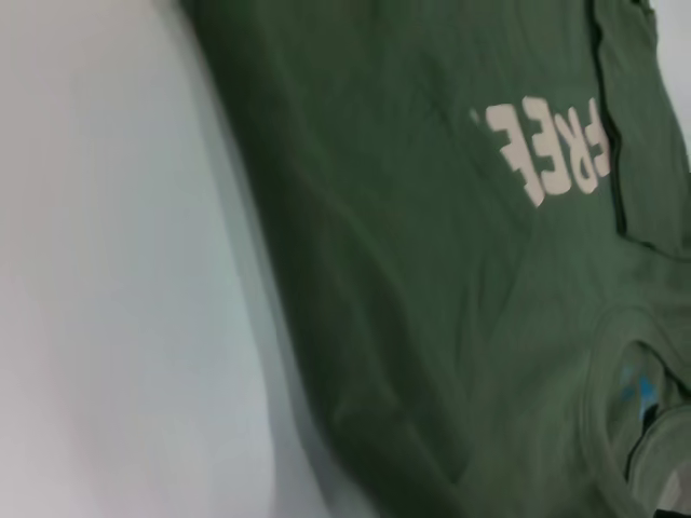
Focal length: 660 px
Operator: Depth check: which is nearer the camera, pixel 517,108 or pixel 284,387?
1: pixel 284,387 2: pixel 517,108
Robot: 1
Operator: Need the closer of pixel 314,280 and pixel 555,55 to the camera.
1: pixel 314,280 2: pixel 555,55
Robot: 1
Operator: From the camera's point of view, is pixel 75,385 more than 30cm away?
1: No 2: Yes
Robot: 1
Operator: Measured from the camera, is pixel 597,395 farther than pixel 234,406?
1: No 2: Yes
Robot: 2
